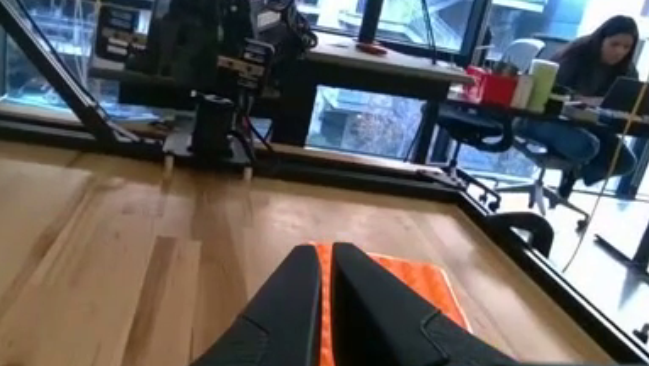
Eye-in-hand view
The spot at [522, 180]: less than 1 m from camera? Format: JSON Answer: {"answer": false}
The spot at [617, 104]: less than 5 m from camera? Format: JSON Answer: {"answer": true}
The spot at [515, 297]: less than 1 m from camera? Format: JSON Answer: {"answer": true}
